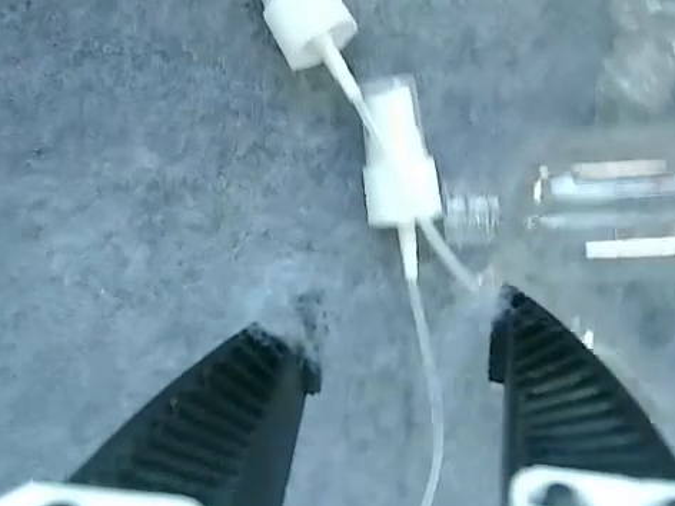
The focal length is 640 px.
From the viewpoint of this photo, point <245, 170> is 0.206 m away.
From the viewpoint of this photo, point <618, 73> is 0.189 m away.
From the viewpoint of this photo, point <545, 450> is 0.087 m away.
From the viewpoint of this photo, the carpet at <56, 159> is 0.212 m away.
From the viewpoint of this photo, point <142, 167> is 0.210 m away.
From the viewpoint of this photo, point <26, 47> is 0.205 m away.
